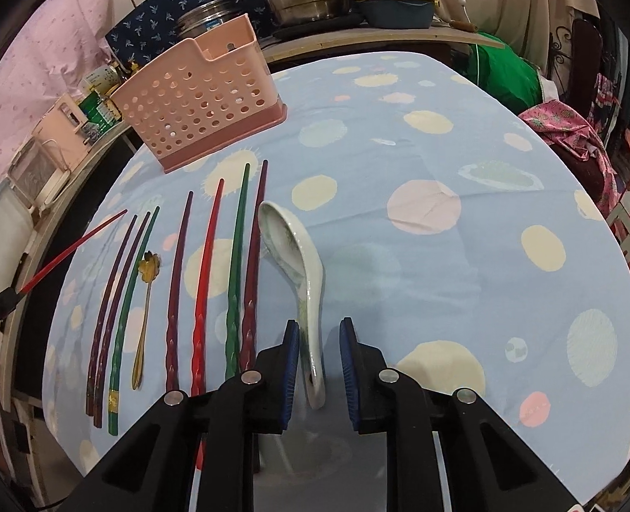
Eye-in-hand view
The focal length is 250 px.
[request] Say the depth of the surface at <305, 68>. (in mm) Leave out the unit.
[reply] 404
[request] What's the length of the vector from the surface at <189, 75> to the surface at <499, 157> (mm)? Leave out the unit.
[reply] 309
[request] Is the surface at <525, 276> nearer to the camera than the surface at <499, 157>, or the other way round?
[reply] surface at <525, 276>
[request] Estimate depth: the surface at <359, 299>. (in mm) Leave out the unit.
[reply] 132
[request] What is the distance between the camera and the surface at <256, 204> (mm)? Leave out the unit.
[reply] 196
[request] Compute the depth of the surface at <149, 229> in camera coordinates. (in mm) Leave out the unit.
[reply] 234
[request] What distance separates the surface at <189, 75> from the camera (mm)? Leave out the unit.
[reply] 198
